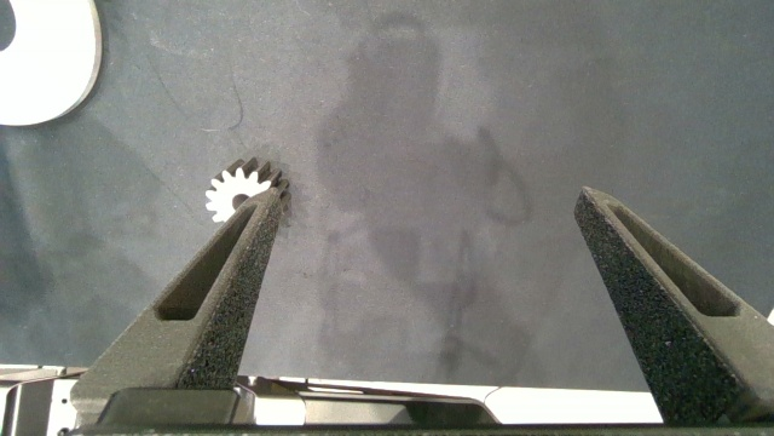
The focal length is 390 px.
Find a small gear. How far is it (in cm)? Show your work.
Location: (237, 185)
Edge pixels: (207, 209), (267, 163)
Span in pixels = √((267 - 207)² + (209 - 163)²) = 76 px
True span ≈ 5.1 cm
Depth = focal length · true span / span in pixels = 390 · 5.1 / 76 = 26.2 cm
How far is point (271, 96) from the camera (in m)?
0.26
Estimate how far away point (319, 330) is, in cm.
34.4
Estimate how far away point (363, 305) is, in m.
0.33
